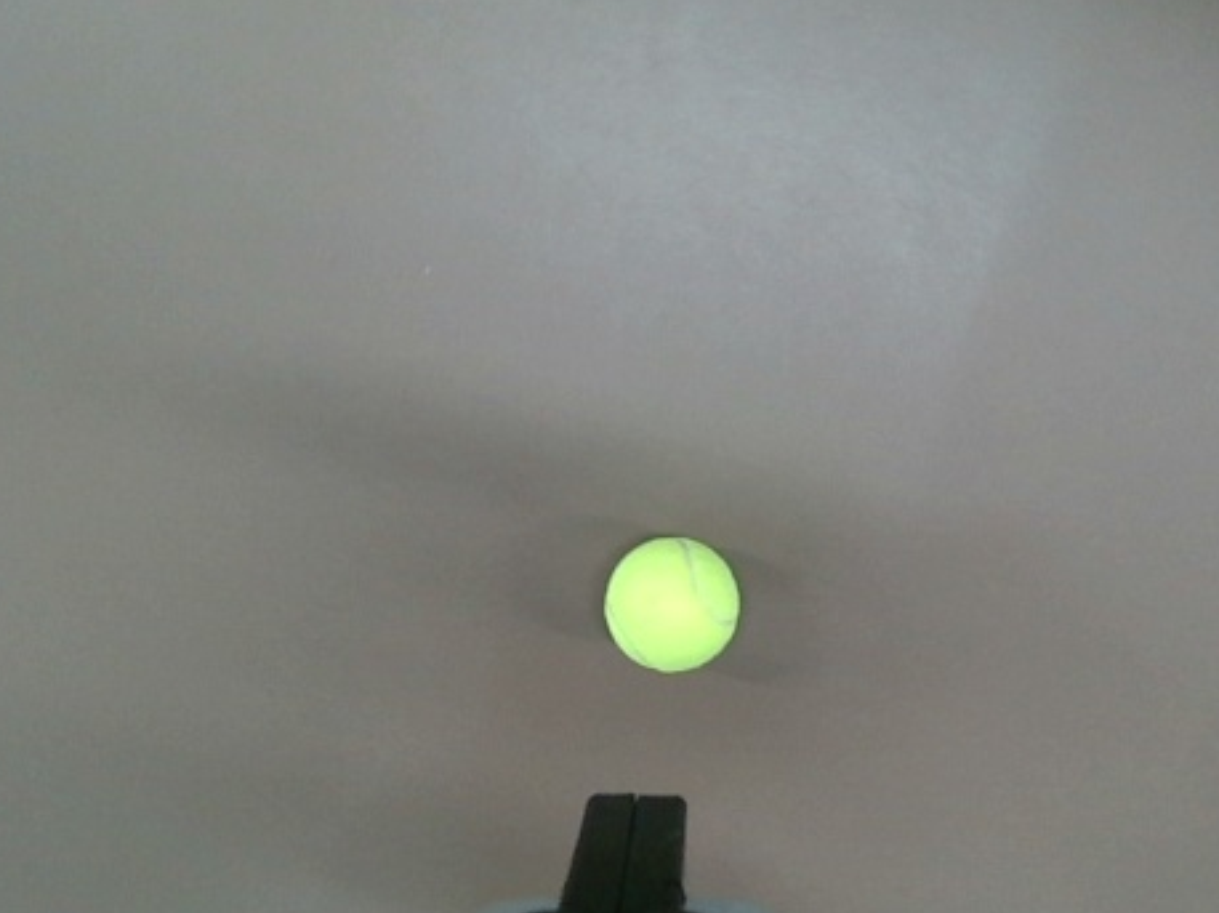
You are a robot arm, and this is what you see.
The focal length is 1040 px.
How far away from the viewer does the tennis ball sit? Roughly is fine. Tell me briefly. The depth is 50 cm.
Set the gripper width for the tennis ball: how wide is it? Roughly is fine. Tell me briefly. Around 6 cm across.
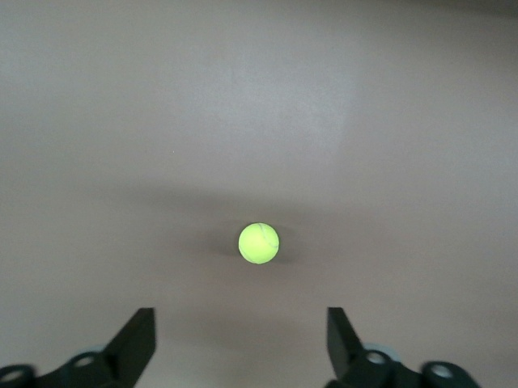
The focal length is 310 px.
How far away from the viewer does the tennis ball sit? Roughly is fine. Tell me briefly. The depth is 50 cm.
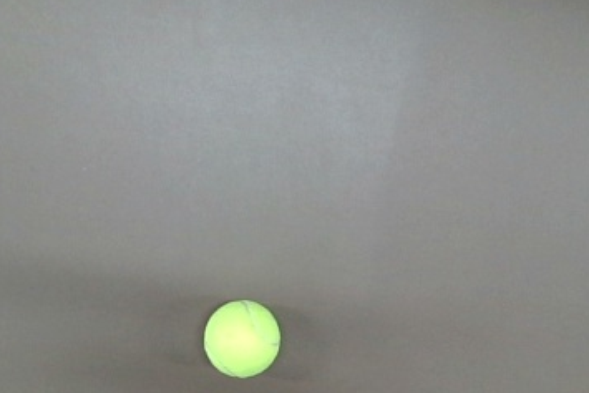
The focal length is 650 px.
How far away from the viewer does the tennis ball sit? Roughly is fine. Tell me briefly. The depth is 54 cm.
